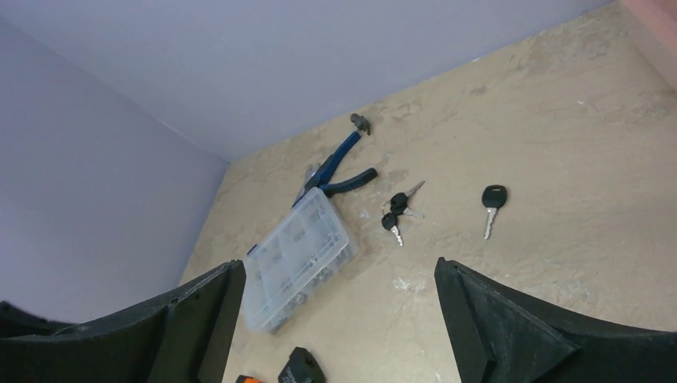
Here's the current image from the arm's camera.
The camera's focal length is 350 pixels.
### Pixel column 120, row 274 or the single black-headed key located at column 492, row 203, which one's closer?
It's the single black-headed key located at column 492, row 203.

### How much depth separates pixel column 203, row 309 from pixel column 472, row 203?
Roughly 11.9 inches farther from the camera.

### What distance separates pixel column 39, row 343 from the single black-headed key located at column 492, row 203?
Close to 15.5 inches.

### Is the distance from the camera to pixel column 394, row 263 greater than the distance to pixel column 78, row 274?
No.

